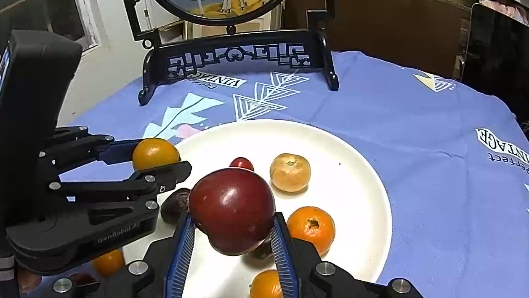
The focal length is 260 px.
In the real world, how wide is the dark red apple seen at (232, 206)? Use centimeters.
3.3 cm

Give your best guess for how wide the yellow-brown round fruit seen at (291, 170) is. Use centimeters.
4.1 cm

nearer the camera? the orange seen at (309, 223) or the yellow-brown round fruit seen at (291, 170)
the orange

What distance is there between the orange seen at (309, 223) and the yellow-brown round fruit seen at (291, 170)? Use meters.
0.067 m

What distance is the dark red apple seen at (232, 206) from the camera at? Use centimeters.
9.9 cm

